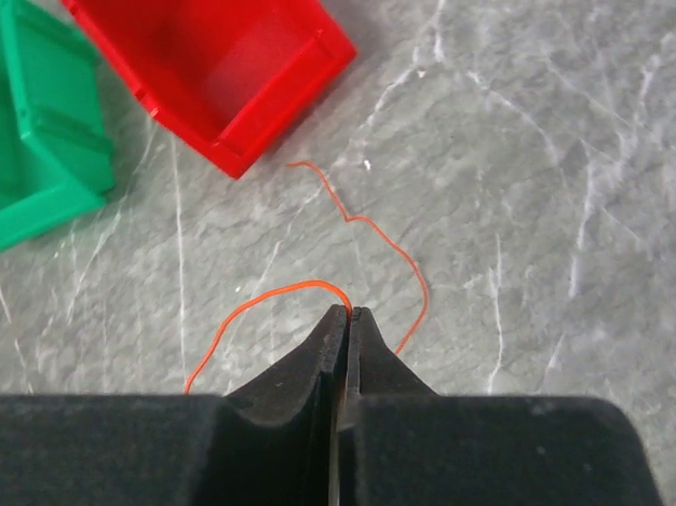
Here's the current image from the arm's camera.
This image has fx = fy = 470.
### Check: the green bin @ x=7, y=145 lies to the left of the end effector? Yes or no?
yes

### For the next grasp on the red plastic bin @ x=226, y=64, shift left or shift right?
Left, that's it.

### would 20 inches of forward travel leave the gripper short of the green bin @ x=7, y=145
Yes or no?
no

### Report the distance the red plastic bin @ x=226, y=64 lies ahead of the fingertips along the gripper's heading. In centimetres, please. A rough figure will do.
Something like 27 centimetres.

